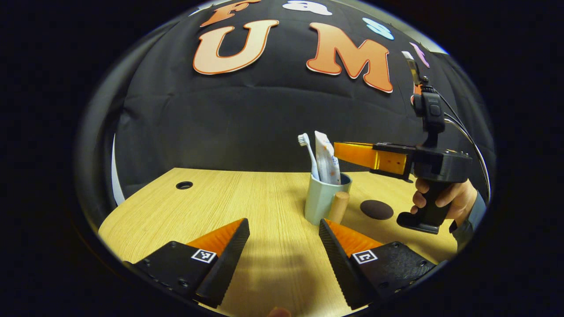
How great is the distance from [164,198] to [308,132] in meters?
0.51

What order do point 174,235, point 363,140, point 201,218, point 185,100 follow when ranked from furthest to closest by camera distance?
point 363,140 > point 185,100 > point 201,218 > point 174,235

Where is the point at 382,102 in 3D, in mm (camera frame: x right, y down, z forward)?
(403, -263, 411)

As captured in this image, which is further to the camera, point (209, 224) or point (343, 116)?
point (343, 116)

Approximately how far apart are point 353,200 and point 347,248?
0.31 m

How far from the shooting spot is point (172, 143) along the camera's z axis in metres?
0.45

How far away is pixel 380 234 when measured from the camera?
0.21 metres

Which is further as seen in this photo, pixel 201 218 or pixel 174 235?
pixel 201 218

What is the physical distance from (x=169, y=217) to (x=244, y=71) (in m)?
0.51

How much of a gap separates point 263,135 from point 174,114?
37.1 cm

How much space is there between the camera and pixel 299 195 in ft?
1.23

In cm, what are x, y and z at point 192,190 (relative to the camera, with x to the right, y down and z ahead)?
(-26.6, 10.1, 35.3)

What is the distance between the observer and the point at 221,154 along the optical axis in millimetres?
483

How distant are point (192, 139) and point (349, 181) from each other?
0.53 metres

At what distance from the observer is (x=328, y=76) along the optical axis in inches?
14.59

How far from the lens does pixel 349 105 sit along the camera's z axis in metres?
0.42

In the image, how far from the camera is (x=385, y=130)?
467mm

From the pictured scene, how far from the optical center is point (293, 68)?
1.178ft

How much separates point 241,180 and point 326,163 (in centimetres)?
30.1

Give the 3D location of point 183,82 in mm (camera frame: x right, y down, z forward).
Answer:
(-367, -332, 349)

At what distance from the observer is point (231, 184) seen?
1.364 feet

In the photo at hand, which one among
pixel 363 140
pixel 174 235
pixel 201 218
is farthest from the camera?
pixel 363 140

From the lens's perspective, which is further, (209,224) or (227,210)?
(227,210)
